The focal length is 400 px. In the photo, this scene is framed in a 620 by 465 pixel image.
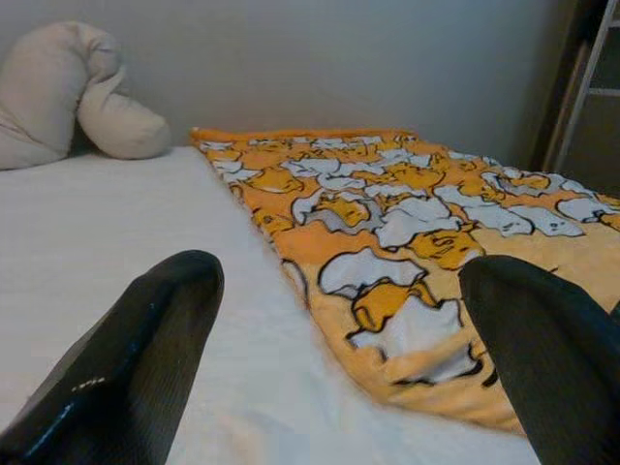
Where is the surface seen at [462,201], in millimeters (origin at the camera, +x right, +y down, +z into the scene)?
(291, -60, 776)

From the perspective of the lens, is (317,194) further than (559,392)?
Yes

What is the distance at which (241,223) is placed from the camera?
0.651 metres

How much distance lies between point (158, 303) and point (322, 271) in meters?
0.428

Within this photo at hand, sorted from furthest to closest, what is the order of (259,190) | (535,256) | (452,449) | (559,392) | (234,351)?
(259,190) > (535,256) > (234,351) > (452,449) > (559,392)

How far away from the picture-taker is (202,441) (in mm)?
286

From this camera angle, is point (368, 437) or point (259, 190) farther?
point (259, 190)

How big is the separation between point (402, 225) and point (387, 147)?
0.581 m

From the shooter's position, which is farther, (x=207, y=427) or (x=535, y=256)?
(x=535, y=256)

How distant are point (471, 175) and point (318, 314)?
26.09 inches

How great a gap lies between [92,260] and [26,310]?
113mm

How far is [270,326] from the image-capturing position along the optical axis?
1.344 ft

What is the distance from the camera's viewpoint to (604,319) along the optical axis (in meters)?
0.067

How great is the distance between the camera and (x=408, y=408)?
320mm

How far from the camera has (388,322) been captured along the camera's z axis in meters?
0.403

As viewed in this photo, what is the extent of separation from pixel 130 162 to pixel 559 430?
101.6cm

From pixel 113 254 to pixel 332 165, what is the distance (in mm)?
572

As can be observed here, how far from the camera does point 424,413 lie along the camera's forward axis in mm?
317

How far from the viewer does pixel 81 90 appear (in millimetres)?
919

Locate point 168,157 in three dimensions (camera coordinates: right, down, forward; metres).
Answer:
(-0.365, -0.186, 0.991)

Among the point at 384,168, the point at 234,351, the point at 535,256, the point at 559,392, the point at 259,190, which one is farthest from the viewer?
the point at 384,168

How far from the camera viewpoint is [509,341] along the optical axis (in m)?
0.085

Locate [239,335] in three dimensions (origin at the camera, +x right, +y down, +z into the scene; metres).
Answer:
(-0.074, 0.104, 0.395)
